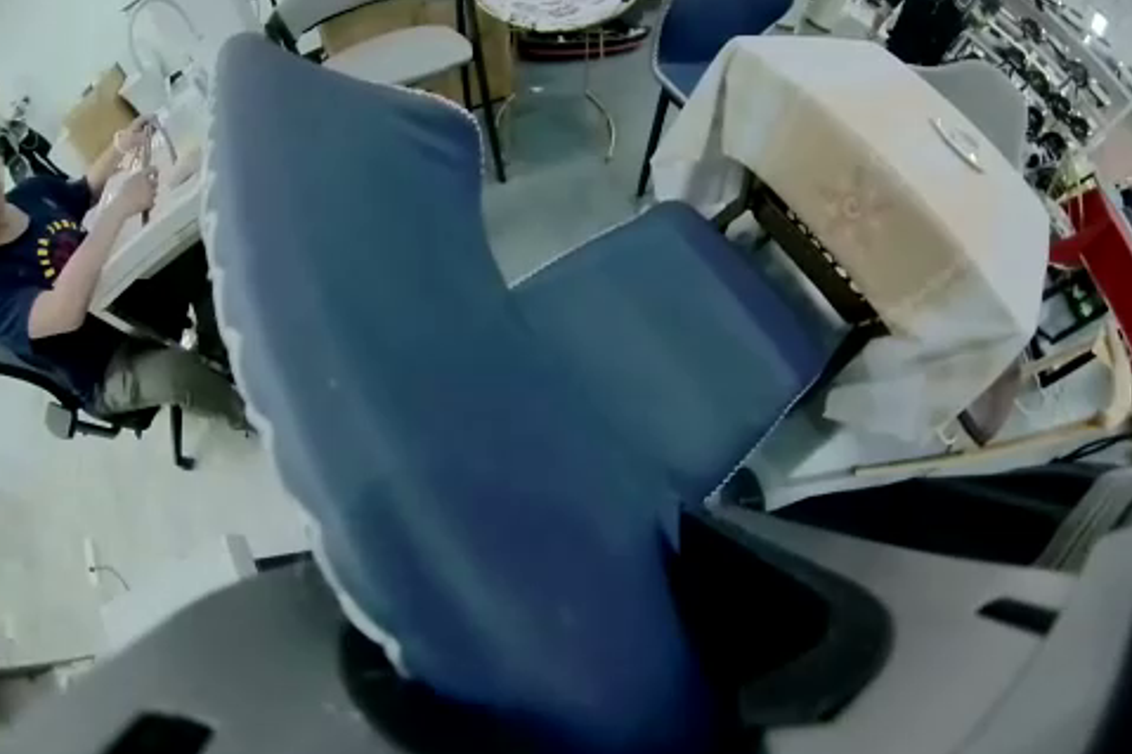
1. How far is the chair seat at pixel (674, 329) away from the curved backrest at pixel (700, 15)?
74.6 centimeters
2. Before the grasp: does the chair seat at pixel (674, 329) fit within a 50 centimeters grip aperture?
yes
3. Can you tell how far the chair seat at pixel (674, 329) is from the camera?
44.7 centimeters
